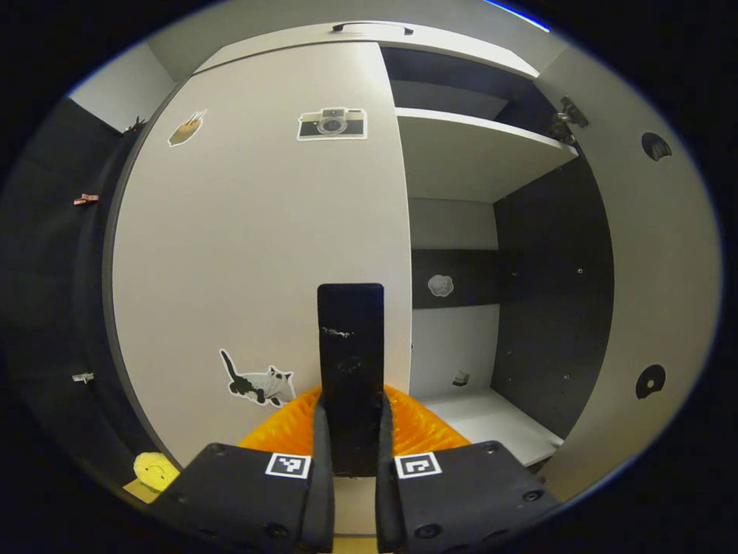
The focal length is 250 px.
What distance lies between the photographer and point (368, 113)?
0.483ft

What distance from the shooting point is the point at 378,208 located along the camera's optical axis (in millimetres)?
144

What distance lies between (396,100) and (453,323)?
47.9 centimetres

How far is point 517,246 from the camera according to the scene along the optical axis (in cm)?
37.6

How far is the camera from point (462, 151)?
256mm

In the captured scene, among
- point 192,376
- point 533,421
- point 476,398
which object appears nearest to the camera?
point 192,376

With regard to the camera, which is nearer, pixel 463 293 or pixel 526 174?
pixel 526 174

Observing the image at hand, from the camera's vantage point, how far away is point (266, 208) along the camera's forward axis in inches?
5.54

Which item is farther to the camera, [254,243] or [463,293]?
[463,293]

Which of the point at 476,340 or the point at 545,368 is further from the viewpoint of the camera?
the point at 476,340

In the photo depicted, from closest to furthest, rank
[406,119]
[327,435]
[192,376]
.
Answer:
[327,435], [192,376], [406,119]

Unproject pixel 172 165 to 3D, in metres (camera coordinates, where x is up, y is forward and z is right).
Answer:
(0.108, 0.136, -0.161)

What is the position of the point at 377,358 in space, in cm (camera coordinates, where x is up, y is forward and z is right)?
(-4.1, 10.4, 0.4)

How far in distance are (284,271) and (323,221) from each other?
4.1 cm

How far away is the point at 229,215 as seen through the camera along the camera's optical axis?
0.14 m

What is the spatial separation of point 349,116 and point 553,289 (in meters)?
0.34

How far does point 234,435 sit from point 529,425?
0.41m

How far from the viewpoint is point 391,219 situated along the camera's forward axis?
14.4 centimetres

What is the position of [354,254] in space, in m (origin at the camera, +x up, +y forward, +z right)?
(0.015, 0.142, -0.009)

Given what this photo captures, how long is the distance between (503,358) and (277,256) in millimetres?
468

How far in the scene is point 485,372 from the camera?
448mm

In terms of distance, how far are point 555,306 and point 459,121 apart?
11.59 inches

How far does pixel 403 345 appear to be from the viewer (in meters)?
0.14
